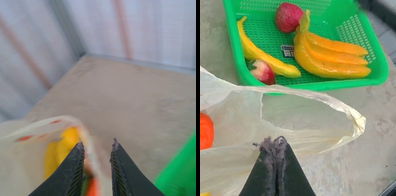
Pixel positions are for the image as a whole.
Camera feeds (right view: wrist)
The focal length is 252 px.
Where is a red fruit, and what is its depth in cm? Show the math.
Pixel: (289, 16)
Endpoints: (281, 31), (294, 4)
Span in the image = √((294 - 281)² + (31 - 4)²) = 30 px
True span ≈ 6.8 cm
Depth = focal length · true span / span in the image = 252 · 6.8 / 30 = 57.1 cm
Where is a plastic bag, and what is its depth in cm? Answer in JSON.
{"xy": [217, 110], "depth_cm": 40.2}
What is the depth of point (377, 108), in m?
0.648
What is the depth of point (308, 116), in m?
0.542
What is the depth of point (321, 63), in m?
0.555
